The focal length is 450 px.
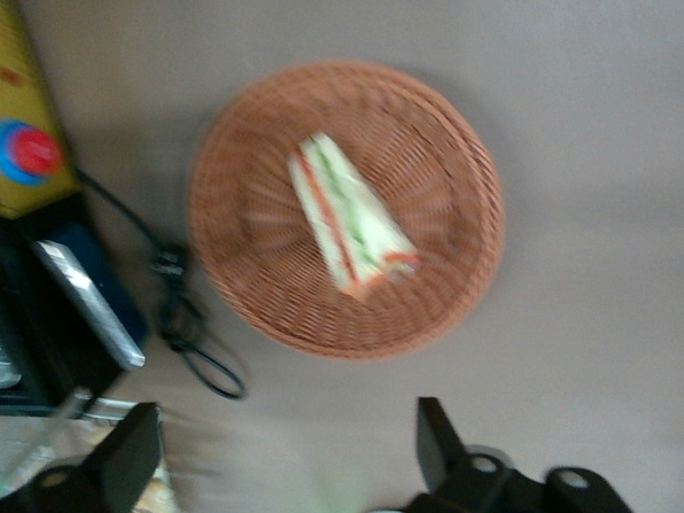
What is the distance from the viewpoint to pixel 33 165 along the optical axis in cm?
41.3

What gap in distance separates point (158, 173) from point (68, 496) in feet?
1.389

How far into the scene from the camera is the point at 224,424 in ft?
2.034

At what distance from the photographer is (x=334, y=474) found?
0.628 metres

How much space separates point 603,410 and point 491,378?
0.135 metres

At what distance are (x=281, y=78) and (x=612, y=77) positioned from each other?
27.9 cm

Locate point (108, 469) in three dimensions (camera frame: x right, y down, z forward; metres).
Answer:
(-0.059, 0.054, 0.112)

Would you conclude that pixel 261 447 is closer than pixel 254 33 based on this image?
No

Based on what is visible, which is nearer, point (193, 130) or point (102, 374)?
point (193, 130)

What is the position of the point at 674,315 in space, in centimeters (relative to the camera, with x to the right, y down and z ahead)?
(34.2, 6.0, 45.1)

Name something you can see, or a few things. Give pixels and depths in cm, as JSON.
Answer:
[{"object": "red button", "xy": [29, 152], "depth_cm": 40.7}, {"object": "basket", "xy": [436, 138], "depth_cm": 39.0}, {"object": "sandwich", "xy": [350, 218], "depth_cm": 36.6}]

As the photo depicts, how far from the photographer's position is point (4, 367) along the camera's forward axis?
47.6cm

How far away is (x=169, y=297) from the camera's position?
518 mm

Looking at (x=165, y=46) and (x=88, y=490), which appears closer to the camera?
(x=88, y=490)

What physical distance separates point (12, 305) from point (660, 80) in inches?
23.82

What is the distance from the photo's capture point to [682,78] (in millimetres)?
365

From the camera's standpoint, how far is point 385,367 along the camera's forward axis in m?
0.536

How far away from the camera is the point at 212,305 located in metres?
0.537
